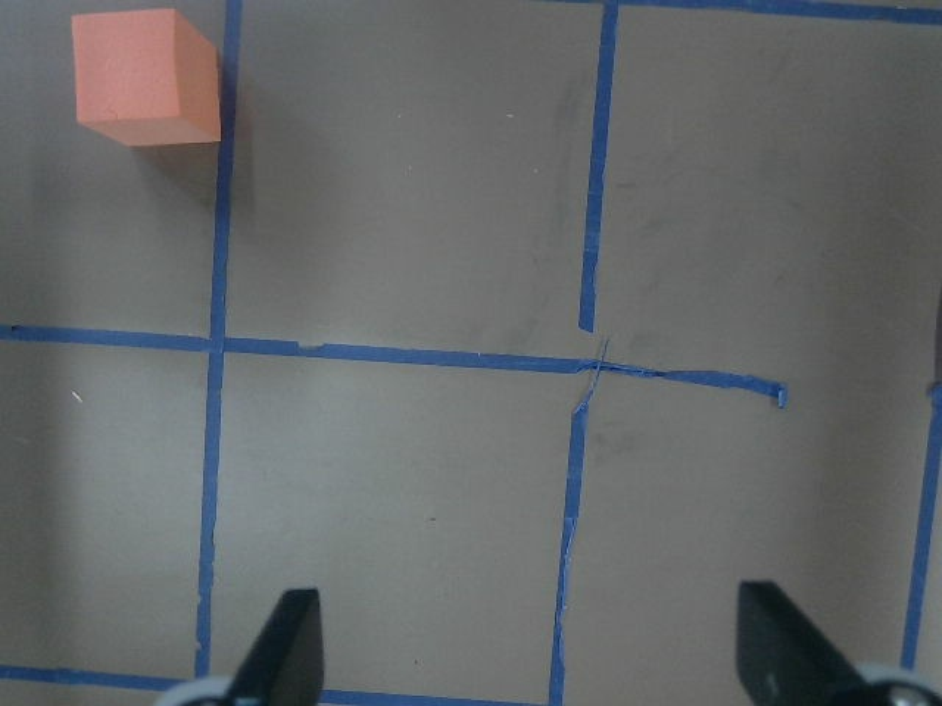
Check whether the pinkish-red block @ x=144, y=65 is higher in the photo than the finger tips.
yes
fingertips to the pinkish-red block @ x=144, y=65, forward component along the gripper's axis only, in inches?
9.5 in
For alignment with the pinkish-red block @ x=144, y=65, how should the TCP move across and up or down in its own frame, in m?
left: 0.199 m, up: 0.197 m
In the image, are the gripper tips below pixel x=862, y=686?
no
